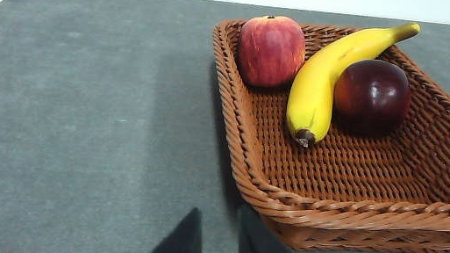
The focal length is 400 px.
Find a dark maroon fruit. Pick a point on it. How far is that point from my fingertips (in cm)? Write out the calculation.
Where the fingertips would meet: pixel (223, 219), depth: about 12.3 cm
Dark maroon fruit: pixel (372, 94), depth: about 33.4 cm
Forward = object depth - fingertip depth = 33.4 - 12.3 = 21.1 cm
Right of the fingertips: about 12.6 cm
Down from the fingertips: about -5.4 cm
Total distance = sqrt(forward^2 + right^2 + down^2) = sqrt(21.1^2 + 12.6^2 + (-5.4)^2) = 25.2 cm
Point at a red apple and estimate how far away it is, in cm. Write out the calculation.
Location: (271, 49)
Opposite edges: (271, 17), (271, 87)
Size in the image = 87 - 17 = 70 px
Real size: about 6.9 cm
Depth = focal length * real size / size in the image = 400 * 6.9 / 70 = 39.4 cm
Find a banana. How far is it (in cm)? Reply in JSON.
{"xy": [332, 74], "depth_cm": 37.2}
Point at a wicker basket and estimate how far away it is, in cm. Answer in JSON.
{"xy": [354, 177], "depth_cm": 31.5}
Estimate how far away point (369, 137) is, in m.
0.36
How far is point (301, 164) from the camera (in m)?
0.32
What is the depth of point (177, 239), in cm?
10.0
